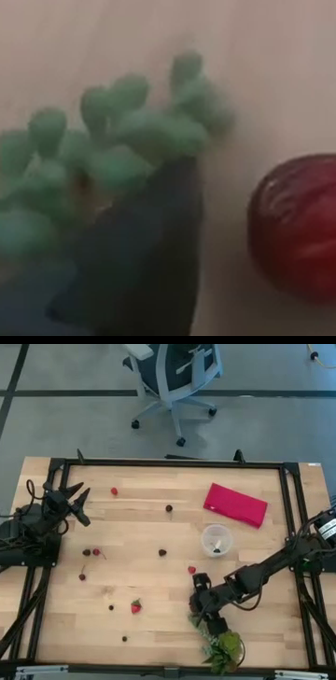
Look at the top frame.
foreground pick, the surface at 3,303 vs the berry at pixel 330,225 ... the surface at 3,303
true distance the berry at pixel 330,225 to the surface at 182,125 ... 0.03 m
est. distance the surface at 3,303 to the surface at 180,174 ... 0.04 m
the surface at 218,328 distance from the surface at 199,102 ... 0.03 m
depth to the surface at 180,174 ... 0.10 m
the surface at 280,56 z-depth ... 0.11 m
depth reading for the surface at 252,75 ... 0.11 m
